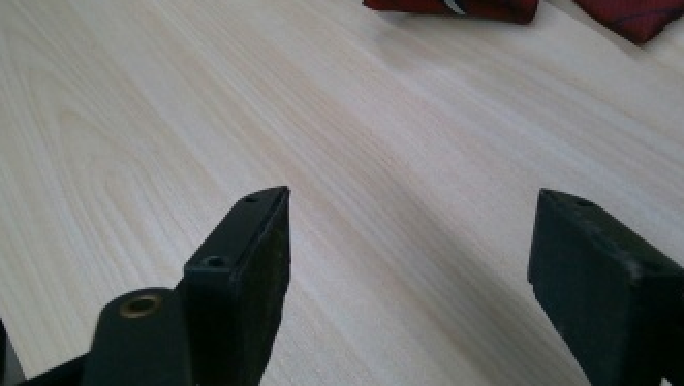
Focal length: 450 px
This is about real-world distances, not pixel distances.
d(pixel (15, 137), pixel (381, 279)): 20.2cm
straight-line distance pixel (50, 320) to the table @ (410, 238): 15.2cm
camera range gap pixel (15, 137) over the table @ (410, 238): 7.7cm
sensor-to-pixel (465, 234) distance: 15.0cm
